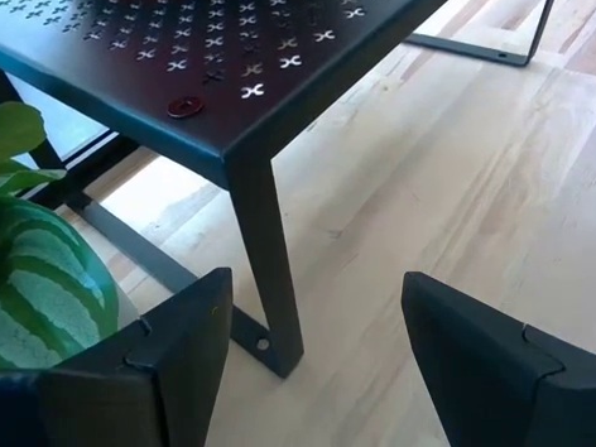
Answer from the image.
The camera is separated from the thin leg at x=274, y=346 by 17.4 cm.
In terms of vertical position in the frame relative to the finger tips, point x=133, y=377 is further down.
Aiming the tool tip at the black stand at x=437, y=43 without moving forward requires 13.0 cm to the right and 8.4 cm up.
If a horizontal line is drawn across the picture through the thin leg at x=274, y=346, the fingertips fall above it.
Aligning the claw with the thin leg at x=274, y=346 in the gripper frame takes 1.3 cm to the left and 5.3 cm down.
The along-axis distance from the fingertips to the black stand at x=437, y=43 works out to 30.6 cm.
